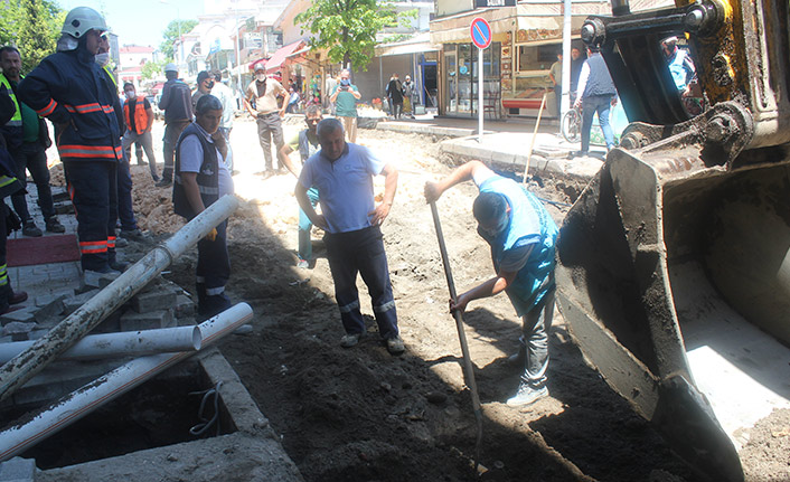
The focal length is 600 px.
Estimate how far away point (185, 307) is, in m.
4.316
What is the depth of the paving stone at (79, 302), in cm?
378.7
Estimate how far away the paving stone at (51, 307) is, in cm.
395.9
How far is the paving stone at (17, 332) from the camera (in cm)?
361.5
